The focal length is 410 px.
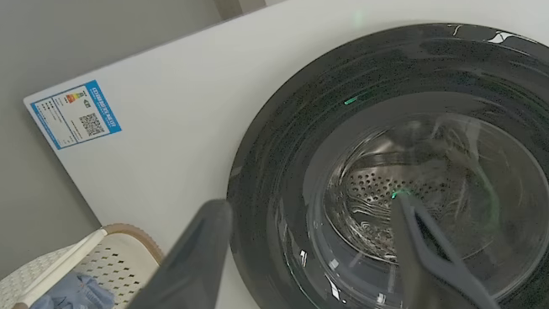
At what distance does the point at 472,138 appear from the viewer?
0.44m

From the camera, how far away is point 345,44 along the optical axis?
39.2 centimetres

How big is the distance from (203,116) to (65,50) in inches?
11.54

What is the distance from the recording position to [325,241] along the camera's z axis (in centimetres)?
54.2

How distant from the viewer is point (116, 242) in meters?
0.52

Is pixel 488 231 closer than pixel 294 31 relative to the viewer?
No

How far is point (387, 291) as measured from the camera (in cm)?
56.1

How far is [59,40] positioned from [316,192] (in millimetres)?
436

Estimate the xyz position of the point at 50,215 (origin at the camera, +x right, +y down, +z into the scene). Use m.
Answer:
(-0.279, 0.075, 0.560)

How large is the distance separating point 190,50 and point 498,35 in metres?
0.30

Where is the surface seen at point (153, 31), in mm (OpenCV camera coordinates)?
(-234, -239, 832)

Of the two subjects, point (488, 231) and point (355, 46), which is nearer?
point (355, 46)

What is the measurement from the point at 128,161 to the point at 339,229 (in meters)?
0.28

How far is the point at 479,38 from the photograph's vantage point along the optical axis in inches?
13.65

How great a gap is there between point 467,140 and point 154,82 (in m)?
0.35

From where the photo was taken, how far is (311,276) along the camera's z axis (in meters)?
0.53

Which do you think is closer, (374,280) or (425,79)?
(425,79)

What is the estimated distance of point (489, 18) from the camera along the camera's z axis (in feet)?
1.18

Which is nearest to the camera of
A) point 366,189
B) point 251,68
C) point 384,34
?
point 384,34

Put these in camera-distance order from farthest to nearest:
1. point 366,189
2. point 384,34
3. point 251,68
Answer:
point 366,189
point 251,68
point 384,34

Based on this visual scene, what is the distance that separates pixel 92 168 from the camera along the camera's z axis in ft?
1.82

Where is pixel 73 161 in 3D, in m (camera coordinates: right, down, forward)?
(-0.251, 0.008, 0.556)

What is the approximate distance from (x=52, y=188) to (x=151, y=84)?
21.1cm
